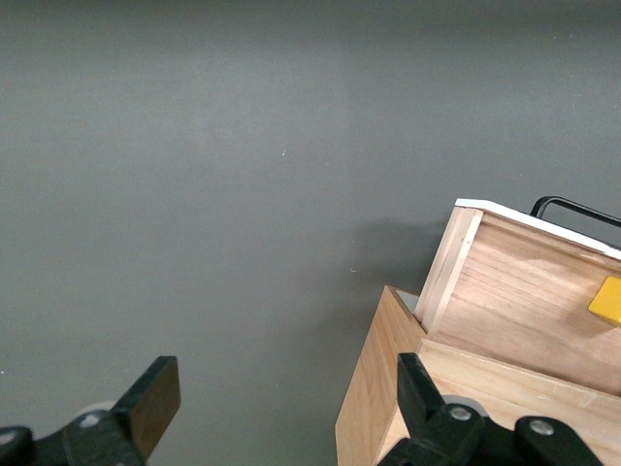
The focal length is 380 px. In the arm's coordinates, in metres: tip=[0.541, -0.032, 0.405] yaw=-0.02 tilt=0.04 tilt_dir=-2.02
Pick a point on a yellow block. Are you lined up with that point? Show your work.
Yellow block: at (604, 306)
Going straight down, the gripper lands at: (312, 242)
Gap right in the picture ≈ 0.341 m
Gap up in the picture ≈ -0.058 m
Picture right, in the arm's axes = (cos(yaw), sin(yaw)) = (cos(-0.02), sin(-0.02)) = (1.000, -0.020)
Picture up, in the arm's axes = (-sin(yaw), cos(yaw)) = (0.020, 1.000)
Move = gap right · picture right + gap up · picture up = 0.341 · (1.000, -0.020) + (-0.058) · (0.020, 1.000) = (0.340, -0.065) m
New position = tip + move = (0.541, -0.032) + (0.340, -0.065) = (0.881, -0.097) m
Length of the move = √(0.340² + (-0.065)²) = 0.346 m
Lined up (within 0.02 m)? 0.346 ≥ 0.02, so no
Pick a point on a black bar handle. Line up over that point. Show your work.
Black bar handle: at (539, 206)
Going straight down, the gripper lands at: (312, 242)
Gap right in the picture ≈ 0.256 m
Gap up in the picture ≈ 0.058 m
Picture right, in the arm's axes = (cos(yaw), sin(yaw)) = (cos(-0.02), sin(-0.02)) = (1.000, -0.020)
Picture up, in the arm's axes = (-sin(yaw), cos(yaw)) = (0.020, 1.000)
Move = gap right · picture right + gap up · picture up = 0.256 · (1.000, -0.020) + 0.058 · (0.020, 1.000) = (0.257, 0.053) m
New position = tip + move = (0.541, -0.032) + (0.257, 0.053) = (0.798, 0.021) m
Length of the move = √(0.257² + 0.053²) = 0.262 m
Lined up already (within 0.02 m)? 0.262 ≥ 0.02, so no
